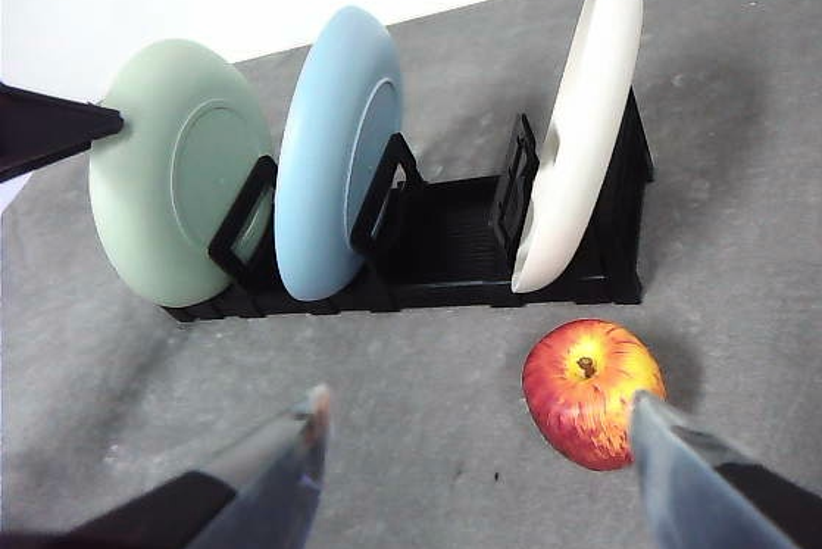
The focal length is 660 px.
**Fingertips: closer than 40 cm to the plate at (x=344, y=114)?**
yep

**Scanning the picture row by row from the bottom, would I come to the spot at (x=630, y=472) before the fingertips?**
yep

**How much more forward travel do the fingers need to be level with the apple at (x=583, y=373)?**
0.175 m

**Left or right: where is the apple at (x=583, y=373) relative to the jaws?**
right

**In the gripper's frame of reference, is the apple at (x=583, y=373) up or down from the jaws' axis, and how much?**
down 0.089 m

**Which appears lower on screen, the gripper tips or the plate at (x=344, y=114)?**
the gripper tips

